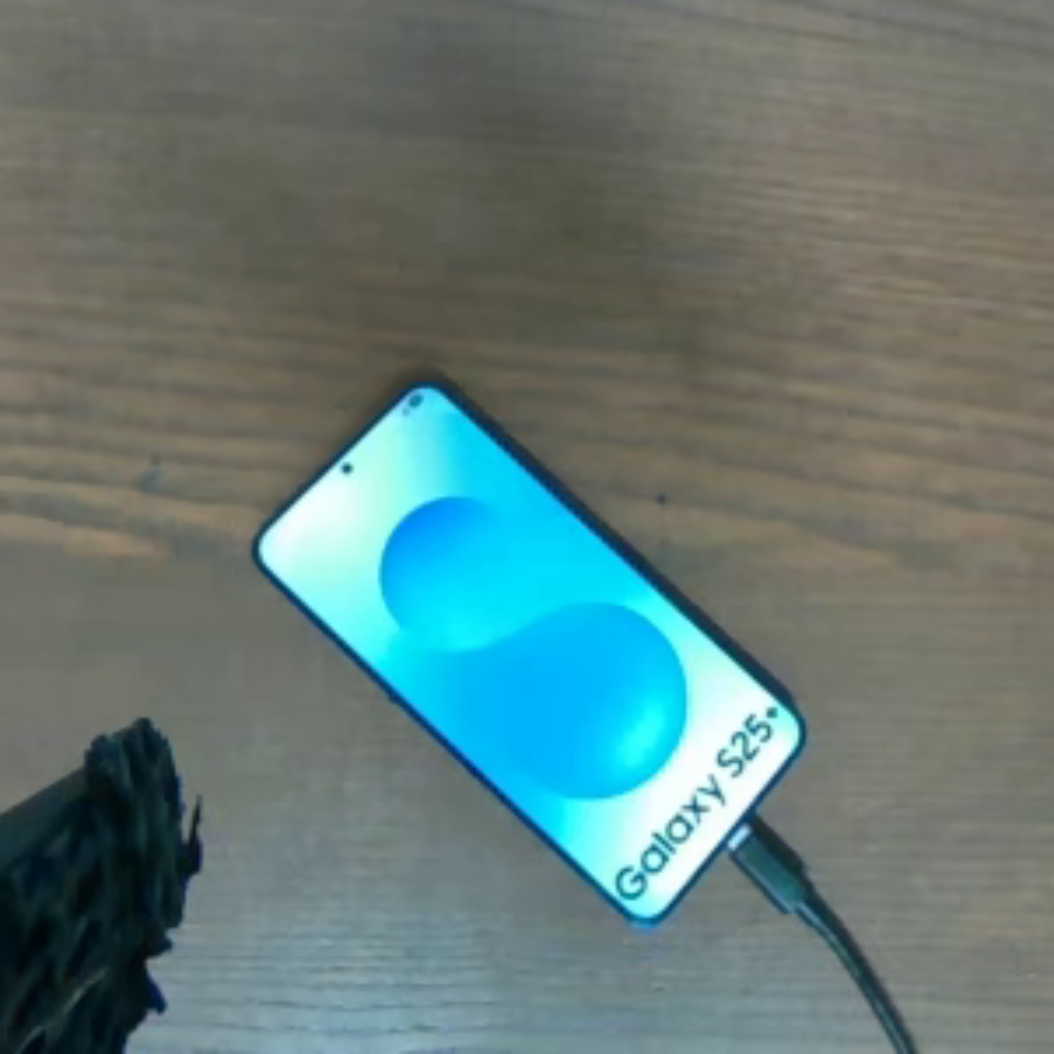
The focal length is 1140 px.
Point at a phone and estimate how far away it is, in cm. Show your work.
Location: (590, 691)
Opposite edges: (337, 455), (734, 831)
Size in pixels = √((734 - 337)² + (831 - 455)²) = 547 px
Physical size ≈ 15.6 cm
Distance = focal length × physical size / size in pixels = 1140 × 15.6 / 547 = 32.5 cm
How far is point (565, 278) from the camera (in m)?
0.369
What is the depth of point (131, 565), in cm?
32.5
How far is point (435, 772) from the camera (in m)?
0.321
